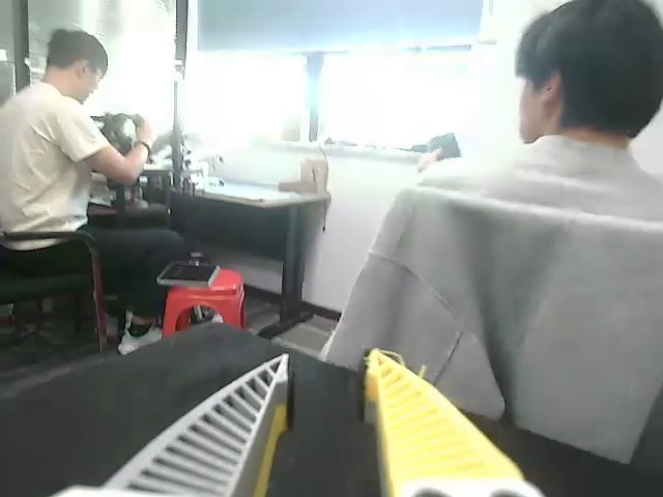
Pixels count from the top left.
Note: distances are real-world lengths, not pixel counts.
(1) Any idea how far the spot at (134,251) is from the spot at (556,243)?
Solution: 1.41 m
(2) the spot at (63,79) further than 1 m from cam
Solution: yes
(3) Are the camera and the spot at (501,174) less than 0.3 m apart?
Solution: no
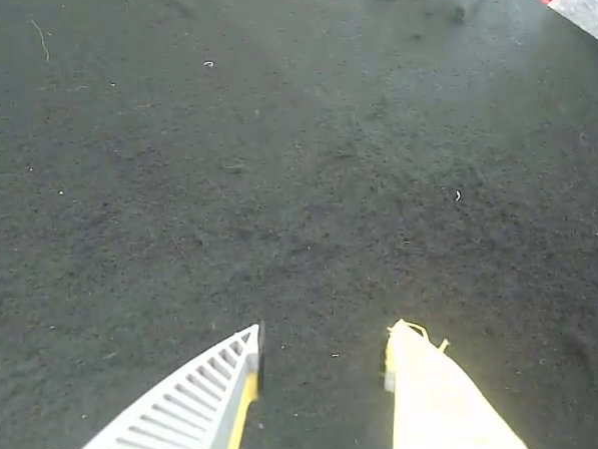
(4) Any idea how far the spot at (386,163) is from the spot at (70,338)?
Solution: 0.19 m
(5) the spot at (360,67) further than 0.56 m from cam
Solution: no
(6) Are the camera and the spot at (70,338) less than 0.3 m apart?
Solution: yes
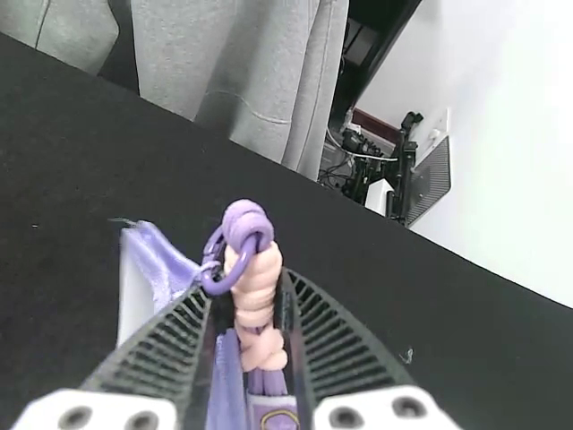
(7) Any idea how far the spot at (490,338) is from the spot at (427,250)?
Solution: 0.12 m
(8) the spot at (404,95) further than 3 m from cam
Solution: no
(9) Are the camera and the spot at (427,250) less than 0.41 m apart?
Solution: no
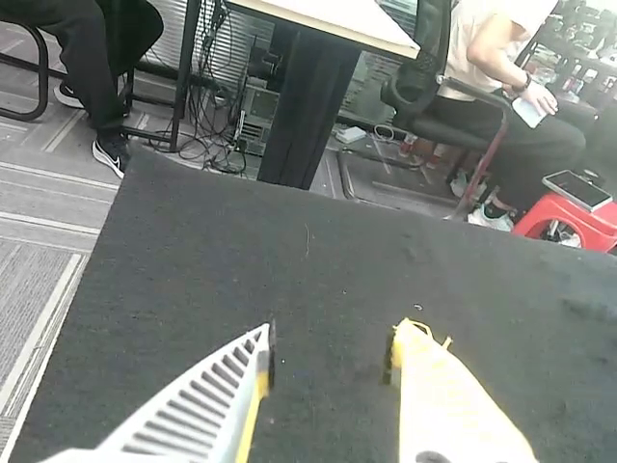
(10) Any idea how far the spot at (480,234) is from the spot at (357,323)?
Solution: 0.20 m
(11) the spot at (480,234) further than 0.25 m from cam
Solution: yes
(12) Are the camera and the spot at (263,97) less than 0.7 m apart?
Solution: no
